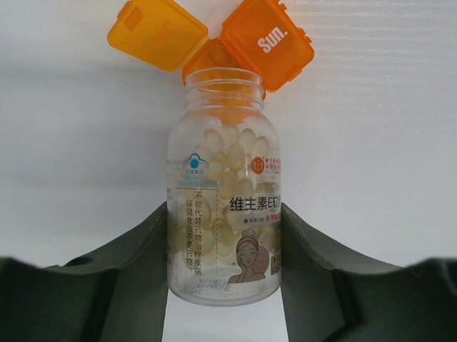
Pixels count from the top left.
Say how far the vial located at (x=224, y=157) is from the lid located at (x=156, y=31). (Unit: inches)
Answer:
2.4 inches
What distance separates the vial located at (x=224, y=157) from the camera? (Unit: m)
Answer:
0.106 metres
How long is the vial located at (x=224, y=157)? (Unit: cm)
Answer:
9.4 centimetres
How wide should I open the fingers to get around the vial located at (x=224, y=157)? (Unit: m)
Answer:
0.047 metres
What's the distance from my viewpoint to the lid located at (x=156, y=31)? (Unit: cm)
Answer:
11.5 centimetres
